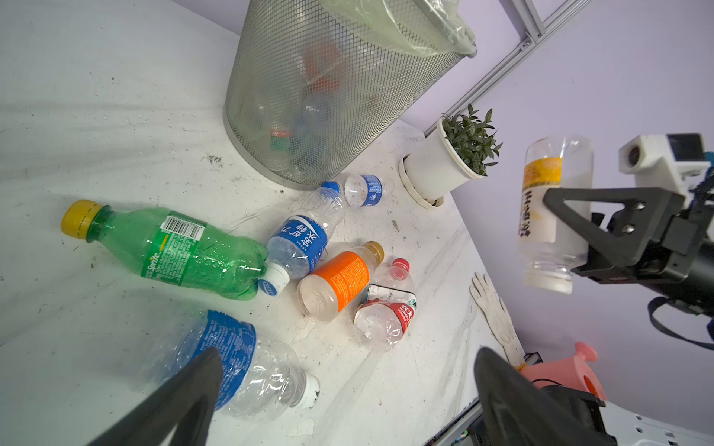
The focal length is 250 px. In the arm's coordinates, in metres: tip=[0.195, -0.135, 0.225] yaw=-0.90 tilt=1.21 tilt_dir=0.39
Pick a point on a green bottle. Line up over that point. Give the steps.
Green bottle: pixel (167, 245)
Spot straight below the gripper: (209, 401)
Error right in the image: about -0.078 m
Error up in the image: about 0.099 m
Image right, in the arm's axes = (cos(yaw), sin(yaw)) = (cos(-0.90), sin(-0.90)) = (0.622, -0.783)
Image up, in the arm's axes = (-sin(yaw), cos(yaw)) = (0.783, 0.622)
Move = error right * image right + error up * image up = -0.078 * (0.622, -0.783) + 0.099 * (0.783, 0.622) = (0.029, 0.123) m
Goal = tip + move = (0.195, -0.135) + (0.029, 0.123) = (0.224, -0.012) m
Distance to move = sqrt(0.029^2 + 0.123^2) = 0.126 m
Lined up to begin with (within 0.02 m)? 0.126 >= 0.02, so no
